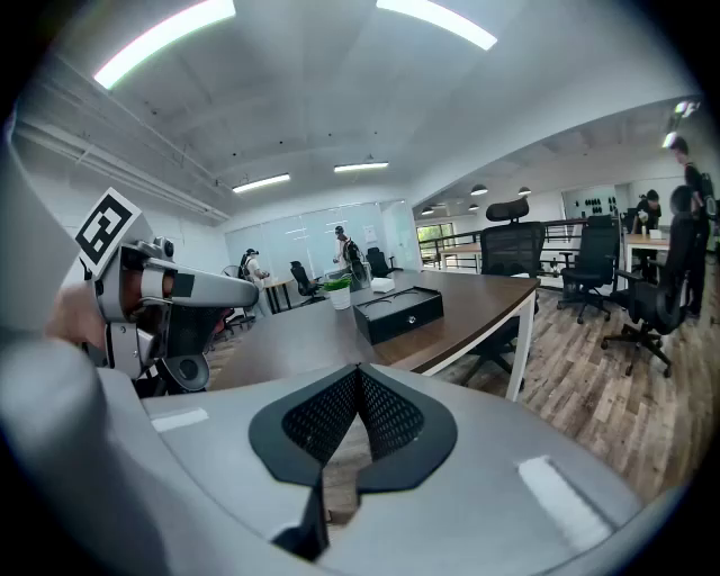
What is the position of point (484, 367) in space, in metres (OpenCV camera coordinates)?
(0.953, 0.652, 1.061)

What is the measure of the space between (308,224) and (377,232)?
1.85 m

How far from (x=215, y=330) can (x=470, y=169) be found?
3.78 meters

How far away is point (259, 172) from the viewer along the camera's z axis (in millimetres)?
3311

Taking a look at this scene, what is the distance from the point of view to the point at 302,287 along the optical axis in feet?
12.62

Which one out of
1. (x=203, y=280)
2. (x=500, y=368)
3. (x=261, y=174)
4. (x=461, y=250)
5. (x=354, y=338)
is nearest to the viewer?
(x=203, y=280)

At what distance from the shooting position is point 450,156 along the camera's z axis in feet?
8.93

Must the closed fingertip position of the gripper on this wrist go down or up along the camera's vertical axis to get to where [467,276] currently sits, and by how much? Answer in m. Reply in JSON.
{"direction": "up", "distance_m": 0.089}

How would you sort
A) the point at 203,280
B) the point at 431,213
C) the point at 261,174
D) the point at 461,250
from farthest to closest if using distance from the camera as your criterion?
1. the point at 431,213
2. the point at 261,174
3. the point at 461,250
4. the point at 203,280

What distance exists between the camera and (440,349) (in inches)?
13.51

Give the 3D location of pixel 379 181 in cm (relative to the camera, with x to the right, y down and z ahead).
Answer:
(54.2, -286.3, 438.9)

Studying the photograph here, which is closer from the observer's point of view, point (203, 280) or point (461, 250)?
point (203, 280)

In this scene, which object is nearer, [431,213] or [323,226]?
[323,226]

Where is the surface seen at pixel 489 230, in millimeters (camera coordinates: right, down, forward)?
(990, -403, 1088)

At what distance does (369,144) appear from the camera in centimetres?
339.9

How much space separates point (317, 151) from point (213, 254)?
3.54m

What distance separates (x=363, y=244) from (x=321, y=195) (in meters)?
1.74

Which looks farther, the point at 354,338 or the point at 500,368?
the point at 500,368

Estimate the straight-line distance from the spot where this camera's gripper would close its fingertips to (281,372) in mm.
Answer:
365

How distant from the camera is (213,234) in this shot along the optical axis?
11.416ft

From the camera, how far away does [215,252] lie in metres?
3.51

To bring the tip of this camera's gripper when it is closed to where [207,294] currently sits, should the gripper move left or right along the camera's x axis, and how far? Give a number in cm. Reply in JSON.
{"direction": "left", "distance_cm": 12.6}

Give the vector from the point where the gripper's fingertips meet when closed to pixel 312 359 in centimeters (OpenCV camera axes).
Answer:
(-11.9, 14.7, 30.5)

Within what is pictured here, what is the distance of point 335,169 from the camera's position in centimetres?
320.8

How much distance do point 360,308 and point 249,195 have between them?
194.37 inches

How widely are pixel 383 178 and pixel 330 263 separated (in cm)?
287.8

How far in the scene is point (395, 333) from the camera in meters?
0.44
